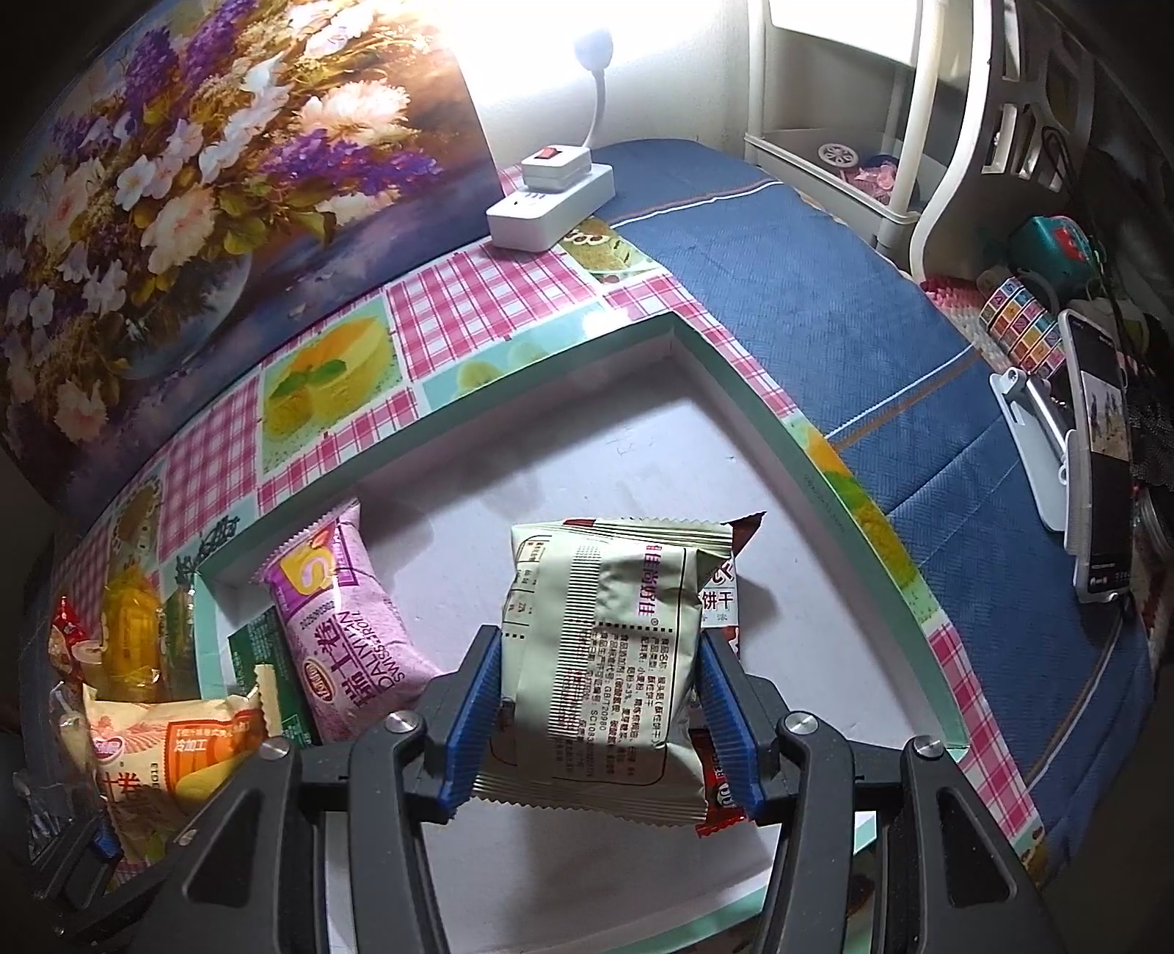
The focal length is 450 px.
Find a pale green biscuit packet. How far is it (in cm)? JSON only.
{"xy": [601, 614], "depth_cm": 11.0}
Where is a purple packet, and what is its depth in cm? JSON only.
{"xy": [356, 660], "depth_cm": 13.7}
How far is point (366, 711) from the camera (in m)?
0.134
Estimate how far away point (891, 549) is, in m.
0.168
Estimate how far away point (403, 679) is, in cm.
14.1
